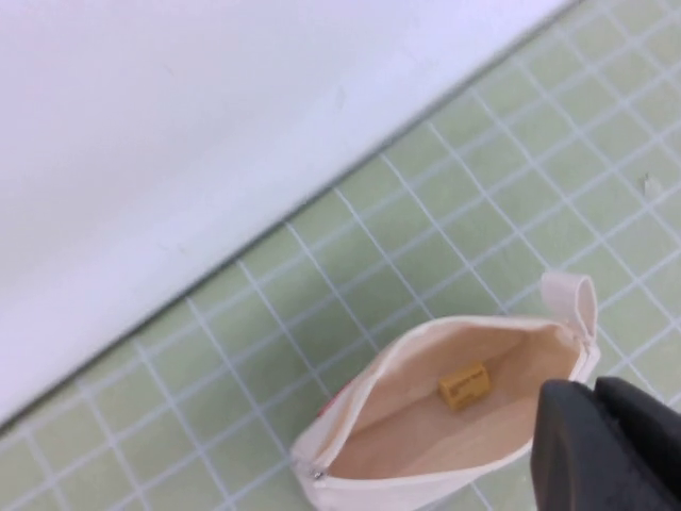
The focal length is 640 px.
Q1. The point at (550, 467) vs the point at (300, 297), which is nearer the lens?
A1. point at (550, 467)

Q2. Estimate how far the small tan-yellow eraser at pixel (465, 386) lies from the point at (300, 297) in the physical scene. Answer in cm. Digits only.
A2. 14.9

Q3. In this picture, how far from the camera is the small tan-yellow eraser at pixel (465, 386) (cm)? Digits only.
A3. 47.1

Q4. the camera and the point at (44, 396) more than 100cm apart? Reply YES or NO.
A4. NO

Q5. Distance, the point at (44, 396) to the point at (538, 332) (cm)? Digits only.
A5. 37.8

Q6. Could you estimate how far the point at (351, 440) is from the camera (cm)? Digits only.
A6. 46.4

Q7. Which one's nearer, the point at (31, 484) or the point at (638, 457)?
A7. point at (638, 457)

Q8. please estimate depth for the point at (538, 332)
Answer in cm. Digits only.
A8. 46.3

